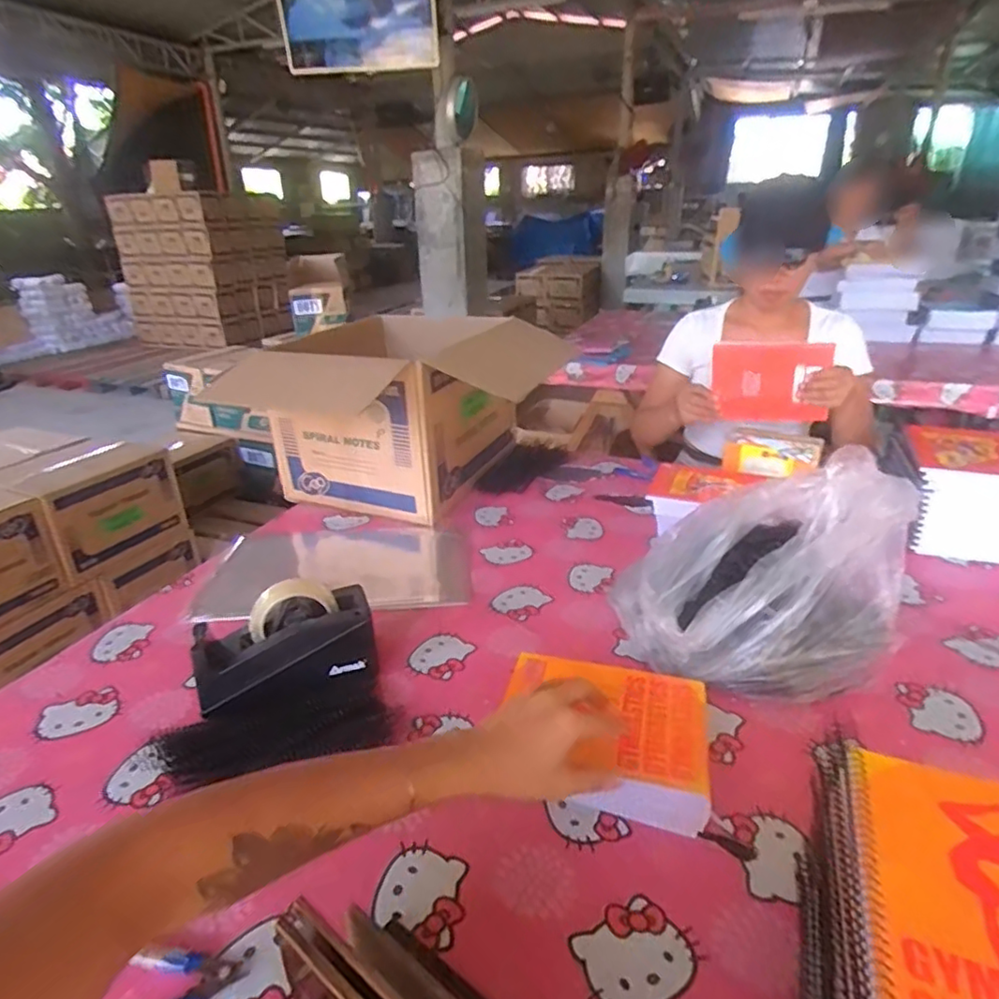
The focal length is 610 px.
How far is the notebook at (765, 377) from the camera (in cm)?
111.9
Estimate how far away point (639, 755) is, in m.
0.614
